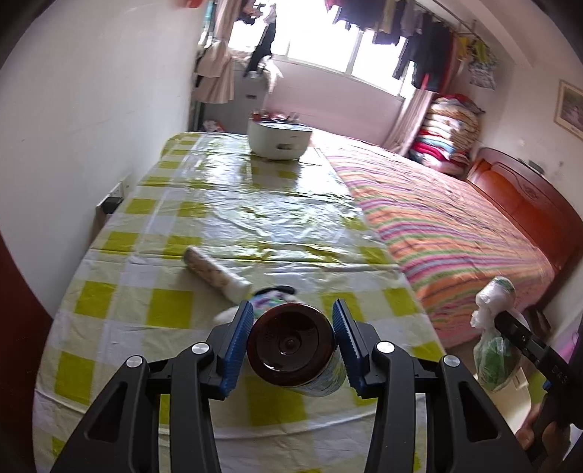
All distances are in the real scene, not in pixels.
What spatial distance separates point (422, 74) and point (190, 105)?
2.365m

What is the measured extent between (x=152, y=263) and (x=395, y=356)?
31.7 cm

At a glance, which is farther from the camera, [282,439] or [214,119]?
[214,119]

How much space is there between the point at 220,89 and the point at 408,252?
1.651 meters

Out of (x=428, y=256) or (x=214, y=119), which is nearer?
(x=428, y=256)

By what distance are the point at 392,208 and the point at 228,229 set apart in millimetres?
477

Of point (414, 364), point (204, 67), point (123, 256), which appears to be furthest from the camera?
point (204, 67)

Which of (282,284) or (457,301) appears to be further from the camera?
(457,301)

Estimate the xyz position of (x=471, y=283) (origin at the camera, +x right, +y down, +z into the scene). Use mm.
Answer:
(448, 113, 431)

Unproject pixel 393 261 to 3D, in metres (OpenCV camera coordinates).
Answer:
(0.202, 0.048, 0.419)

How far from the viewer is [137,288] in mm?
241

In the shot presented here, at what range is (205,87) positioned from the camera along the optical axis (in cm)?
135.0

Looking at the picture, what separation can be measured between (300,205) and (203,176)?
0.251m

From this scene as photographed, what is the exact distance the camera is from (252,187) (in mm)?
530

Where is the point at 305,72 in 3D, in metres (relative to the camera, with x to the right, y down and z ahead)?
(0.159, -1.884, 2.119)

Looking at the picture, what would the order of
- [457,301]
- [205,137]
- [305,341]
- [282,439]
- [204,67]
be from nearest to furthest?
[305,341] → [282,439] → [457,301] → [205,137] → [204,67]

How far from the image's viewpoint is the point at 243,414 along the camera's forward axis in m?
0.164

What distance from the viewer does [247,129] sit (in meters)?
1.959

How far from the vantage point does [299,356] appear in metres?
0.093

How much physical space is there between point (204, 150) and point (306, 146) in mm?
341

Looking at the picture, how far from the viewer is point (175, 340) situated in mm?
206

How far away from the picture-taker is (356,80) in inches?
87.84

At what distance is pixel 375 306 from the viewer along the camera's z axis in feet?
1.034
